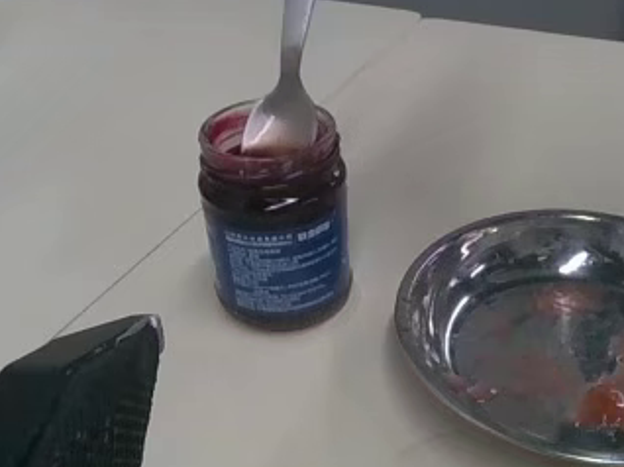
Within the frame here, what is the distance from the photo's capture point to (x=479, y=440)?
10.15 inches

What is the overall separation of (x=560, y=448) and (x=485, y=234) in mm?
112

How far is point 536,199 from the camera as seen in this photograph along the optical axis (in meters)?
0.38

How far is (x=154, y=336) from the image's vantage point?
0.330ft

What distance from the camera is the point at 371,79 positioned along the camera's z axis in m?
0.52

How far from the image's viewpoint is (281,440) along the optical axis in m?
0.27

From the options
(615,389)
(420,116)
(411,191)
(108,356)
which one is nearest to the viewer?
(108,356)

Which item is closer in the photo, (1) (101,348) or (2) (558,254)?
(1) (101,348)

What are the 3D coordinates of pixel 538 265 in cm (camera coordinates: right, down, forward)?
(9.5, 1.4, 32.0)

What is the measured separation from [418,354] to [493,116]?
0.23 meters

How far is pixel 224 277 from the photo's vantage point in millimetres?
304

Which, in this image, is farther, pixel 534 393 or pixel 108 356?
pixel 534 393

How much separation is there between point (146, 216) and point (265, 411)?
0.489 ft

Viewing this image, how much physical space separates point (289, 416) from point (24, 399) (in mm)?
210

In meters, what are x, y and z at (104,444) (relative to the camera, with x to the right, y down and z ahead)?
(-0.021, 0.022, 0.080)

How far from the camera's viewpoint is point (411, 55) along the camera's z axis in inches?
21.41

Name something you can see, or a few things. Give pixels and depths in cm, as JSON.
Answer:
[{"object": "jam", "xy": [275, 195], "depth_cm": 27.7}, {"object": "spoon", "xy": [291, 30], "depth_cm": 27.5}]

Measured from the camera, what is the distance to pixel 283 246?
0.29 m
